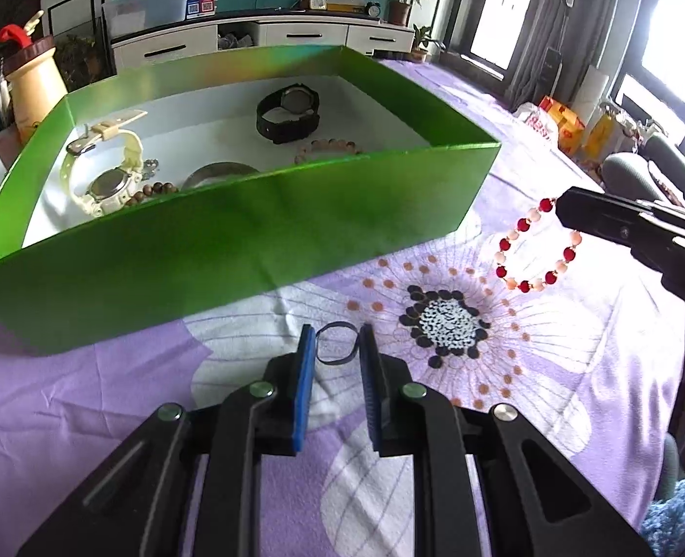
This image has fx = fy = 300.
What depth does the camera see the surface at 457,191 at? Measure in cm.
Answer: around 15.6 cm
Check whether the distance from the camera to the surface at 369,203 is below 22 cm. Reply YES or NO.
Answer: YES
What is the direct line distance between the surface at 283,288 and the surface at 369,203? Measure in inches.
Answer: around 2.5 in
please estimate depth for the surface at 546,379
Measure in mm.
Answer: around 144 mm
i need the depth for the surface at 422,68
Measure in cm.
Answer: around 48.2 cm
